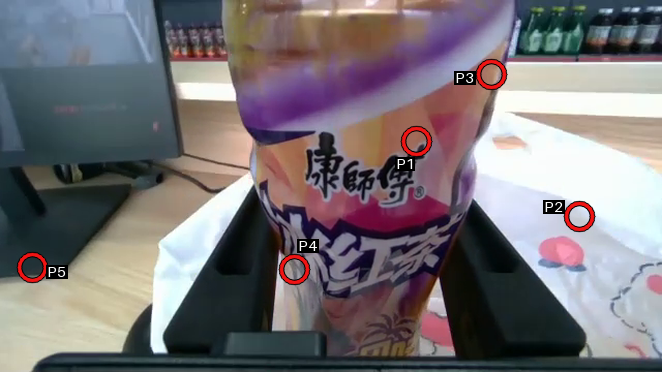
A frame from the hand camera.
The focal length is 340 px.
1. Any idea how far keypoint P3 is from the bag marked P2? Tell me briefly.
Looks like 8.0 in.
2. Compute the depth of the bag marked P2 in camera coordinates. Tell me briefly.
Looks like 8.4 in.
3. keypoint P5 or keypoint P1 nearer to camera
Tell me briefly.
Should be keypoint P1.
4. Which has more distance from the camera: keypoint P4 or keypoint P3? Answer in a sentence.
Keypoint P4 is further.
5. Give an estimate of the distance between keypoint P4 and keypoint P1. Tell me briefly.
Best guess: 1.9 in.
